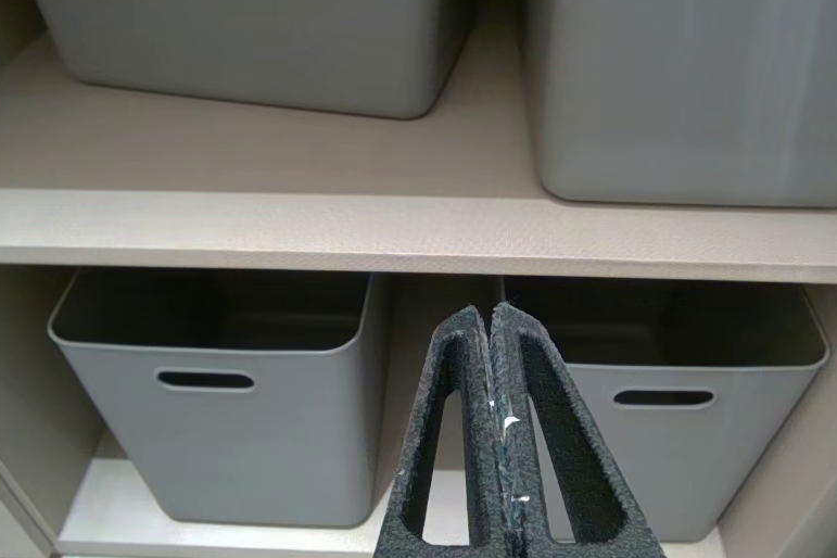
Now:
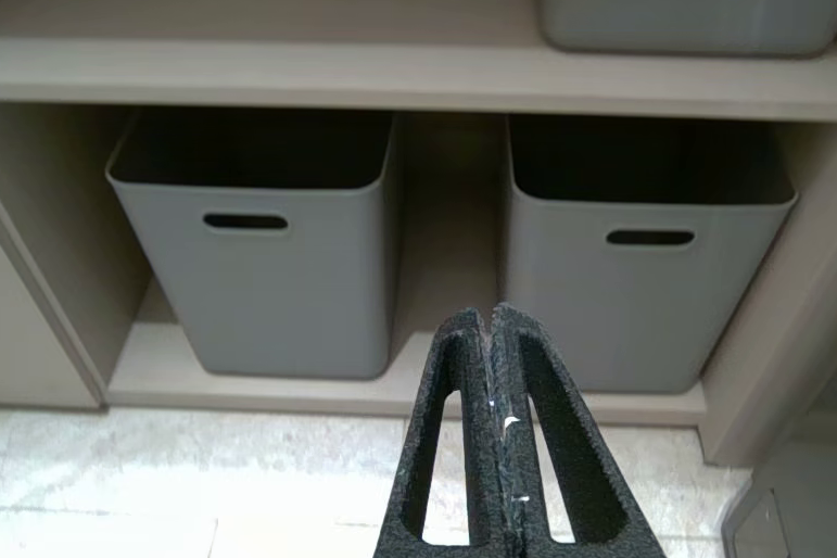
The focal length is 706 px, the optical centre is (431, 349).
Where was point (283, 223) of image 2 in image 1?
[249, 381]
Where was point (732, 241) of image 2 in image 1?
[754, 401]
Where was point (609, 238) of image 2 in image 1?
[617, 398]
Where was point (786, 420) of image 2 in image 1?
out of view
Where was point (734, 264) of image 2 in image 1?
[757, 421]
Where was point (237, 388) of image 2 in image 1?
[203, 537]
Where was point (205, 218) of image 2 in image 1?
[160, 376]
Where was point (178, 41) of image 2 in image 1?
[127, 191]
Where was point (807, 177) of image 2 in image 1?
out of view
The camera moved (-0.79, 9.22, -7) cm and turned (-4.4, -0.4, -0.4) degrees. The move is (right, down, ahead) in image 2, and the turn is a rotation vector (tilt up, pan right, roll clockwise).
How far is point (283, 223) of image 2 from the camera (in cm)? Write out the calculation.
Match in image 1: (249, 381)
Lens distortion: small
Without the rotation = (249, 381) rotated by (4.4, 0.4, 0.4) degrees = (254, 325)
Disparity in y = 325 - 223 = 102 px
Pixels from centre = 325 - 349 = -24 px
Depth = (focal length * move down - pixels from centre * move ahead) / disparity = (706 * 9.22 - (-24) * (-7)) / 102 = (6509.32 - 168) / 102 = 6341.32 / 102 = 62.2 cm
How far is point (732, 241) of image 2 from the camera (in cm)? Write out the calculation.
Match in image 1: (754, 401)
Lens distortion: small
Without the rotation = (754, 401) rotated by (4.4, 0.4, 0.4) degrees = (759, 349)
Disparity in y = 349 - 241 = 108 px
Pixels from centre = 349 - 349 = 0 px
Depth = (focal length * move down - pixels from centre * move ahead) / disparity = (706 * 9.22 - 0 * (-7)) / 108 = (6509.32 - 0) / 108 = 6509.32 / 108 = 60.3 cm
